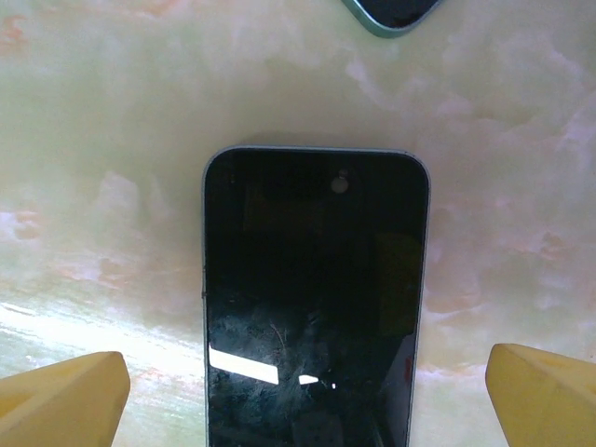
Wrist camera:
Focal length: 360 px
Measured from the fingertips, the phone is 30 mm away.
